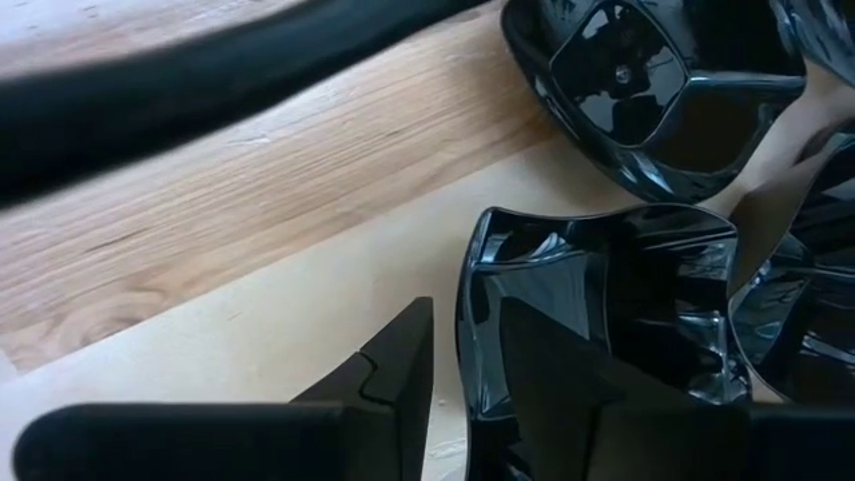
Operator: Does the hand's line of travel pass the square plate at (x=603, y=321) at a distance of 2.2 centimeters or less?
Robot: No.
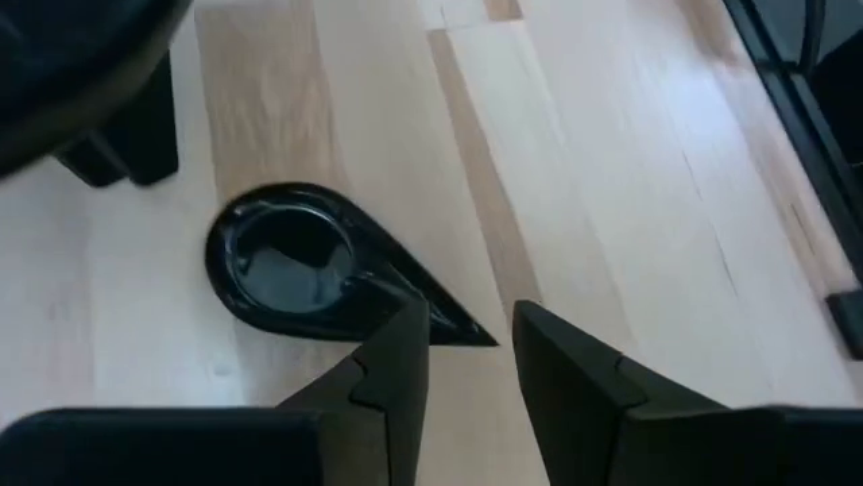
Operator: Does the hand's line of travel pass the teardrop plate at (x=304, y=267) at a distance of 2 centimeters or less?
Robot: No.
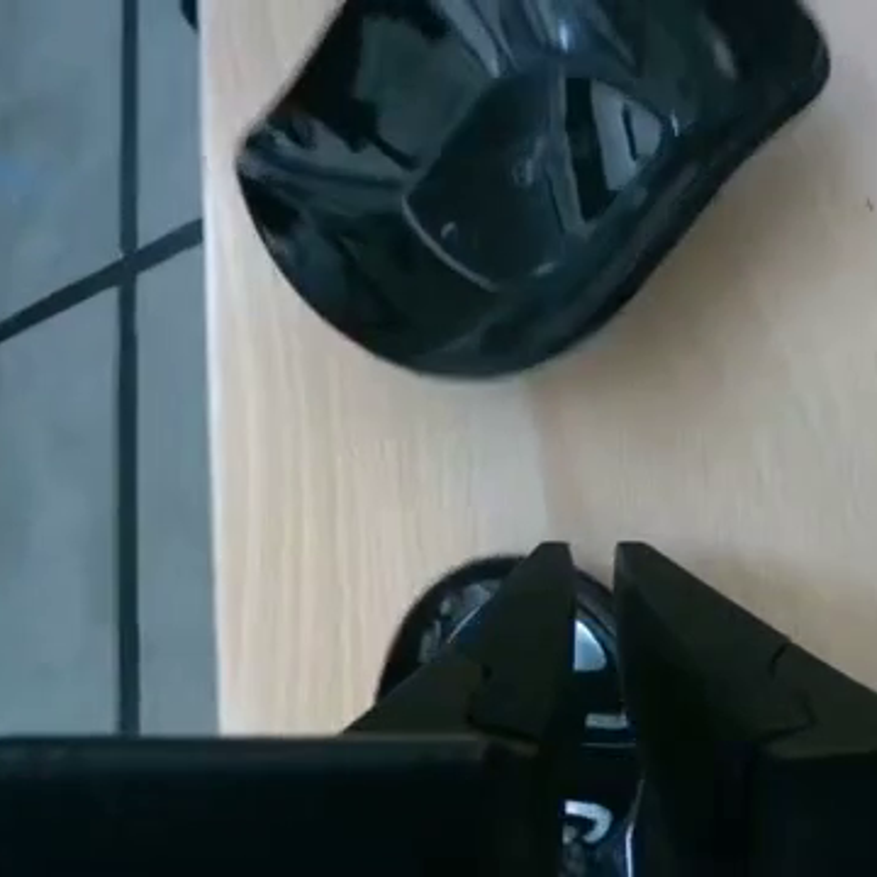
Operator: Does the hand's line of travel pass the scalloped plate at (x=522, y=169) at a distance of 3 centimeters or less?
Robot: No.
